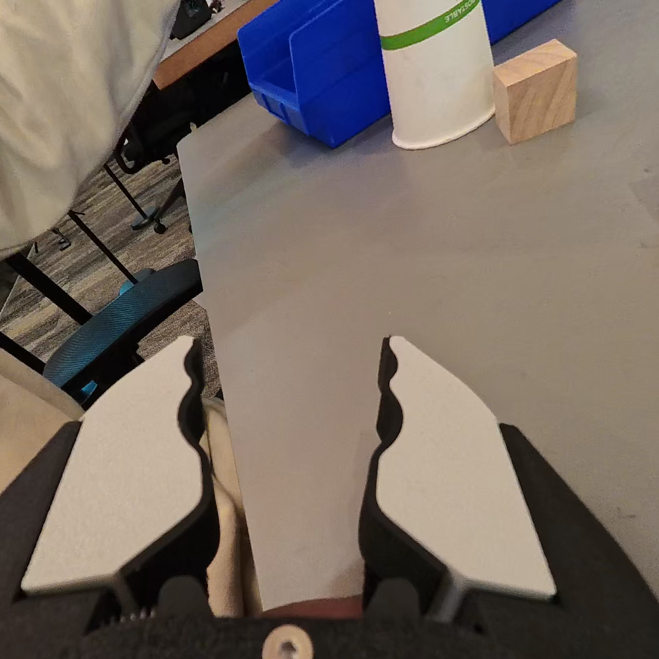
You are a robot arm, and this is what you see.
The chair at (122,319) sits 44.8 centimetres from the camera.
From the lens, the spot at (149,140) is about 207.3 centimetres away.
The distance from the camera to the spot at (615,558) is 6.5 centimetres.
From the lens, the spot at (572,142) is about 28.6 centimetres away.
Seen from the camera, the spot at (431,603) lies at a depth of 6.4 centimetres.
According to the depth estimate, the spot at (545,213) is 25.1 centimetres from the camera.
